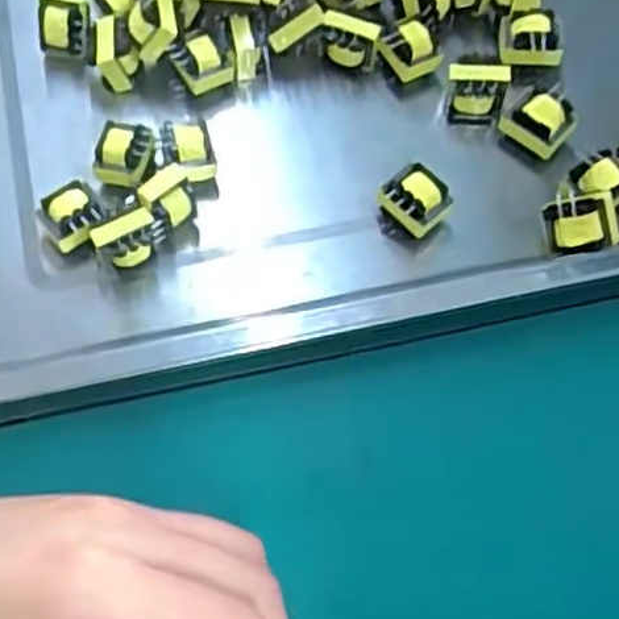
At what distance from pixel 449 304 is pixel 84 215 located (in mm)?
143

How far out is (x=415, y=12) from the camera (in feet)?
1.242

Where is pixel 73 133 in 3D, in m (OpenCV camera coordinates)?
(-0.101, -0.074, 0.365)

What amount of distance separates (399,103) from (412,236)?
71 millimetres

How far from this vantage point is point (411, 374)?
32.8 centimetres

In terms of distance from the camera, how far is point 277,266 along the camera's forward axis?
0.342 metres

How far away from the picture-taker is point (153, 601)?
0.208 m

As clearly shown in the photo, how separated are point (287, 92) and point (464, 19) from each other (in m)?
0.084

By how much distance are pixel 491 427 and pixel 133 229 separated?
157mm

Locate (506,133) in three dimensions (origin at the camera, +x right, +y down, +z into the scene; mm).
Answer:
(80, -71, 368)

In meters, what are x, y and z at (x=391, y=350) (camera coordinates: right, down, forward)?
(0.031, 0.016, 0.328)

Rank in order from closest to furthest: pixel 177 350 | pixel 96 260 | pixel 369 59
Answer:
pixel 177 350 → pixel 96 260 → pixel 369 59

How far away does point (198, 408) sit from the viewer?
1.050 feet

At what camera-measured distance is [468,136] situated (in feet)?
1.250

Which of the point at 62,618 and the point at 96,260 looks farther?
the point at 96,260

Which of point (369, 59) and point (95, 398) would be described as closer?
point (95, 398)

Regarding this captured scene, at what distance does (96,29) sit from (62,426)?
0.572ft

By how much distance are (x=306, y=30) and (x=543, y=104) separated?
4.03 inches

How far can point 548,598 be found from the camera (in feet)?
1.078

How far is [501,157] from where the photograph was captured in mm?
374

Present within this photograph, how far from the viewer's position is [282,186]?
36.4cm

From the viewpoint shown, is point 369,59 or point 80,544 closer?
point 80,544

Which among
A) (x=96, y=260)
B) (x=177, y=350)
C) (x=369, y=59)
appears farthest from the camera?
(x=369, y=59)
